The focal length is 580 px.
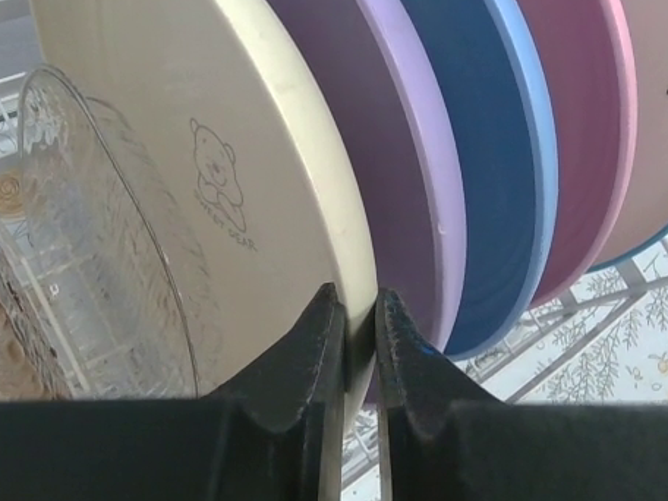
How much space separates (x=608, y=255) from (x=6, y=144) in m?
0.325

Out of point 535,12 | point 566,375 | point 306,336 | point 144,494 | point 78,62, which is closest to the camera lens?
point 144,494

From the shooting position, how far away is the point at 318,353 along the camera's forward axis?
0.323ft

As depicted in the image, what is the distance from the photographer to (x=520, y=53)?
0.136 m

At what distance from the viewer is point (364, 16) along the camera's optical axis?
0.448 feet

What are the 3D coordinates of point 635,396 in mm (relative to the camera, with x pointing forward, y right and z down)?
(402, 216, 105)

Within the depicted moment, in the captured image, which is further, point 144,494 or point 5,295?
point 5,295

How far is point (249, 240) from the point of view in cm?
17.1

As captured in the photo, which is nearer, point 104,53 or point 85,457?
point 85,457

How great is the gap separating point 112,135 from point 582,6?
154 mm

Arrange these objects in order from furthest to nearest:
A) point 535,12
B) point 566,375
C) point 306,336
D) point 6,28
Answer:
point 566,375 > point 6,28 > point 535,12 > point 306,336

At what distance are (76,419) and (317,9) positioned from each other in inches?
5.33

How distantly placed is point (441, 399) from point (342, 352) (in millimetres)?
42

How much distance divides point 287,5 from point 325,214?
0.070m

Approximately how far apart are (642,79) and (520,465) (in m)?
0.229

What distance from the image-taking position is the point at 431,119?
131 mm

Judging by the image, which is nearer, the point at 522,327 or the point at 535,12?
the point at 535,12

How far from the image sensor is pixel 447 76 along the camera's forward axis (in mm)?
154

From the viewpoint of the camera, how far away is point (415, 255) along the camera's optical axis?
15.5 cm

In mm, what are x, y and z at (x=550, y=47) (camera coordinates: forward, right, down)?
(168, 66, -62)

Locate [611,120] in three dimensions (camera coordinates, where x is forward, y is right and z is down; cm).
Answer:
(16.2, 8.1, -3.8)

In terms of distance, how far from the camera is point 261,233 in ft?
0.538

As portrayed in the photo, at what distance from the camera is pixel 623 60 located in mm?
152
